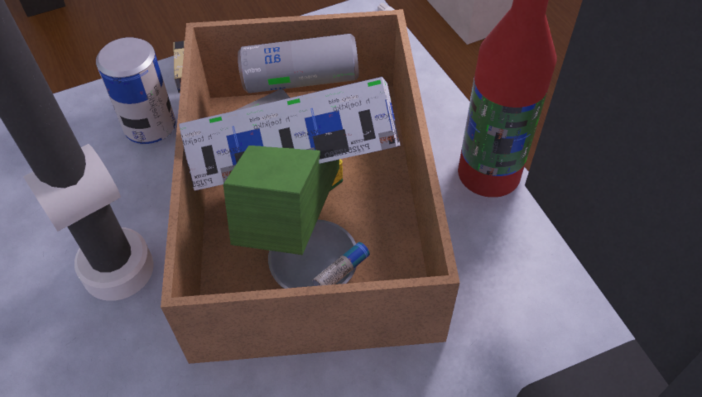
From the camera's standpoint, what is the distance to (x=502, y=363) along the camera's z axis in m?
0.679

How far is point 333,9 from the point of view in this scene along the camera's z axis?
1.015m

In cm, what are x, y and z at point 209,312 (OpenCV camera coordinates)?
(-12.5, 10.0, 60.1)

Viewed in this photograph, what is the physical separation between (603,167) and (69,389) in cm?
53.4

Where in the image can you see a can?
[298,63]

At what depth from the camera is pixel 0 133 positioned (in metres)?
0.872

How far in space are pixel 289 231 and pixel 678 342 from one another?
336 mm

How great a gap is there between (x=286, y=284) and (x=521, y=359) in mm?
251

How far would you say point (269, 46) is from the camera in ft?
2.532

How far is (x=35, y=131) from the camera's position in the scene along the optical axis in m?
0.552

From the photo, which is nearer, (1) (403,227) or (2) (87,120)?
(1) (403,227)

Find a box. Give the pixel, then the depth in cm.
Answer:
(293, 127), 66.8 cm

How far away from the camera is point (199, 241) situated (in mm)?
748

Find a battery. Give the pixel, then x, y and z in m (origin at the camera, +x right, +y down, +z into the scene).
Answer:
(342, 265), at (-0.009, 0.068, 0.692)

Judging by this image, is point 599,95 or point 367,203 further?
point 367,203

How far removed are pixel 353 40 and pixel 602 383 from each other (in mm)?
445

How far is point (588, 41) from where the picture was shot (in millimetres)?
493

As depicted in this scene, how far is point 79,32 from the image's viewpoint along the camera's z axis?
2.093 m

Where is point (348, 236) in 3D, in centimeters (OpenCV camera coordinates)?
(-0.3, 4.2, 73.6)

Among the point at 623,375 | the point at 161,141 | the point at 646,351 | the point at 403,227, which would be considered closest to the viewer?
the point at 646,351
